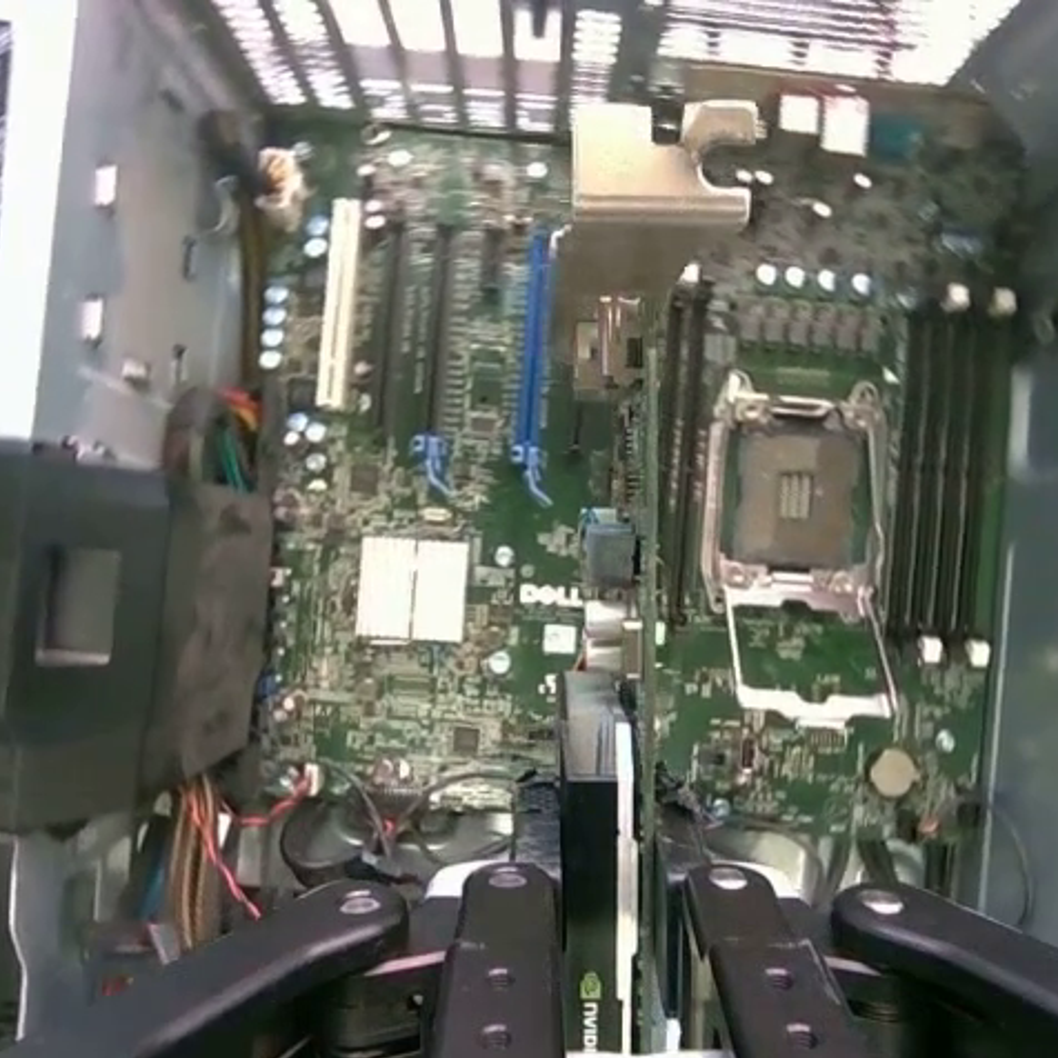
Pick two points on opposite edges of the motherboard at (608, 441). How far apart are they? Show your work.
Physical size ≈ 30.6 cm
Edge pixels: (284, 416), (1002, 472)
Size in the image = √((1002 − 284)² + (472 − 416)²) = 720 px
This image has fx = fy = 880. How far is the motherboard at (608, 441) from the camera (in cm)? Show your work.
Depth = focal length × physical size / size in the image = 880 × 30.6 / 720 = 37.4 cm
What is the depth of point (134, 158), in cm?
26.4
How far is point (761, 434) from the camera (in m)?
0.372
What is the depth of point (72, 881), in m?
0.261
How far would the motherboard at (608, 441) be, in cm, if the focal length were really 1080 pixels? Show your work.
Depth = focal length × physical size / size in the image = 1080 × 30.6 / 720 = 45.9 cm
